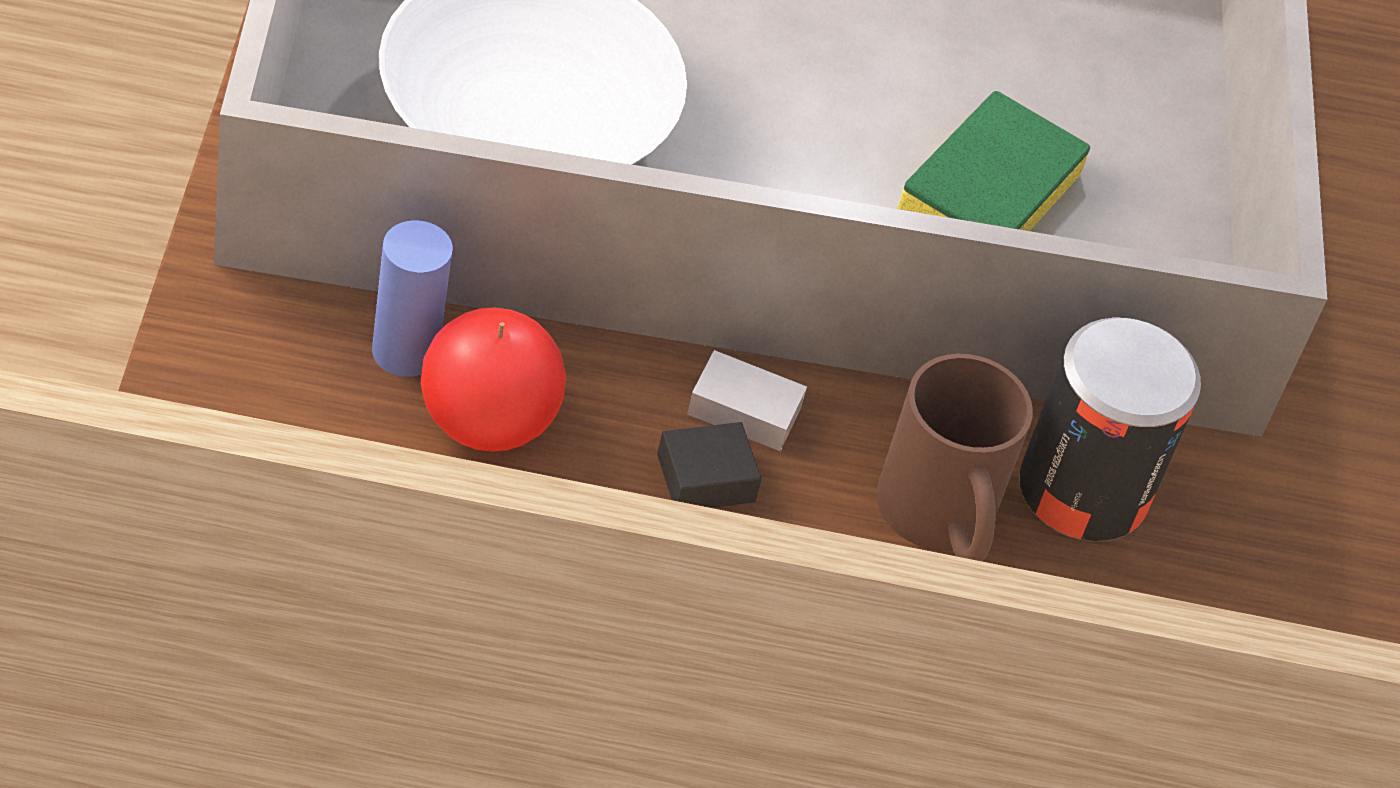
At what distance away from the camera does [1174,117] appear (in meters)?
1.85

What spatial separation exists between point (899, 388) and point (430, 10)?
360 mm

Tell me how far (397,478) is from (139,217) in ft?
5.06

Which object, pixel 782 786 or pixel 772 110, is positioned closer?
pixel 782 786

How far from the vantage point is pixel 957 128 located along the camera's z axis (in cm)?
178.4

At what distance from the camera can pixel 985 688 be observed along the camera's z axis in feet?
4.11

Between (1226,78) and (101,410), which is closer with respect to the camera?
(101,410)

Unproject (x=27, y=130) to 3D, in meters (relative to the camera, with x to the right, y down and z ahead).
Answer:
(-0.614, -0.241, 2.728)

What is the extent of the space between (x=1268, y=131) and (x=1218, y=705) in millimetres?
593

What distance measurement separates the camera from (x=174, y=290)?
1.65 m

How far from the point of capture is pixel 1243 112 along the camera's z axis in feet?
5.97

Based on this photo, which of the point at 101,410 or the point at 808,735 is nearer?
the point at 101,410

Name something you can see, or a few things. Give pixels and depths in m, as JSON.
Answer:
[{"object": "block", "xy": [709, 465], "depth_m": 1.600}, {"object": "can", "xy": [1108, 428], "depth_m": 1.559}]

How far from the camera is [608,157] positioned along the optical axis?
1.74 meters

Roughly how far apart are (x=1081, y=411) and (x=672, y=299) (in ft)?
0.79

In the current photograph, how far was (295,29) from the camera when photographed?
5.842ft

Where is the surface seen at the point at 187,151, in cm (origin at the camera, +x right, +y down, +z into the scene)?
(-47.0, -22.2, 274.2)

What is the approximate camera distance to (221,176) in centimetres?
161.0
